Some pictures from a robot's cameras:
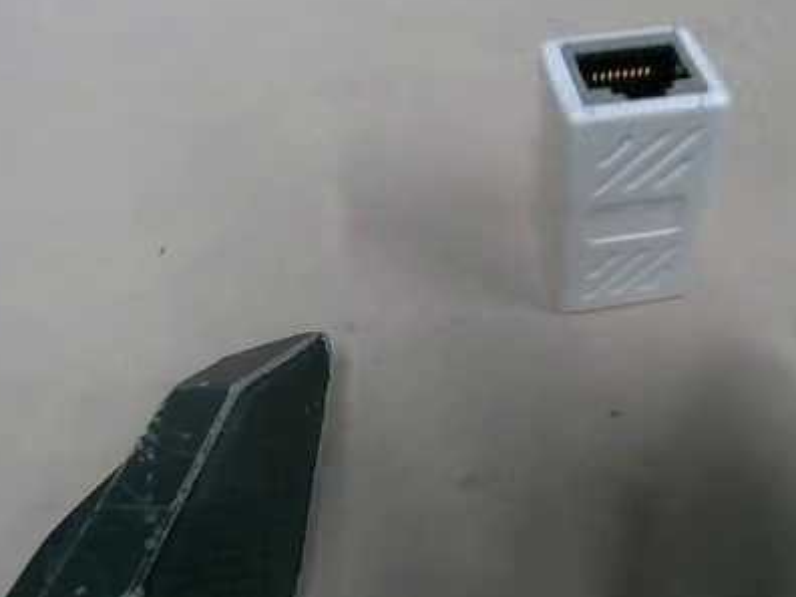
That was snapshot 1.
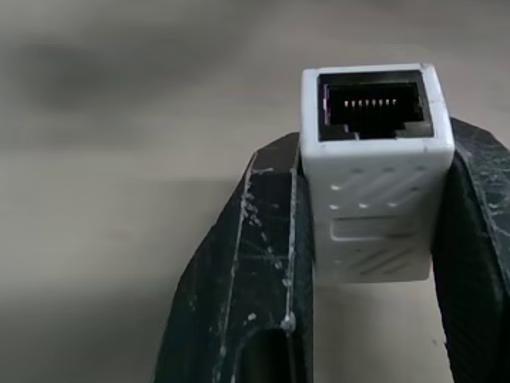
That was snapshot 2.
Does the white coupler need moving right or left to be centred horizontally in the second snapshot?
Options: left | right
left
